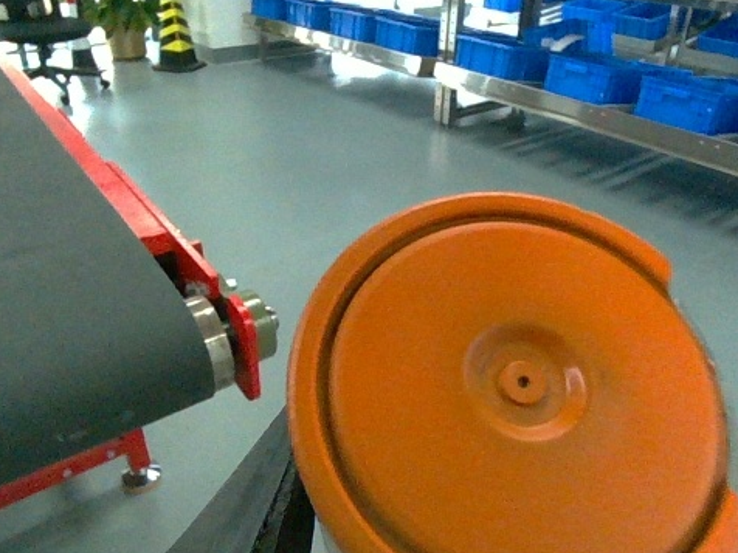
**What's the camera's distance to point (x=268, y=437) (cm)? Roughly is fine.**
roughly 8 cm

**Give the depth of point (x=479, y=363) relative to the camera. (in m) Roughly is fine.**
roughly 0.07 m

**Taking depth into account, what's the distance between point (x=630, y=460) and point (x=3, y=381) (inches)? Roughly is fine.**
roughly 18 in

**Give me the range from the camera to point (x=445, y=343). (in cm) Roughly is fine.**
roughly 7 cm

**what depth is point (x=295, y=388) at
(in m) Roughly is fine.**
roughly 0.07 m

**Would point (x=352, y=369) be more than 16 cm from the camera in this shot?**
nope

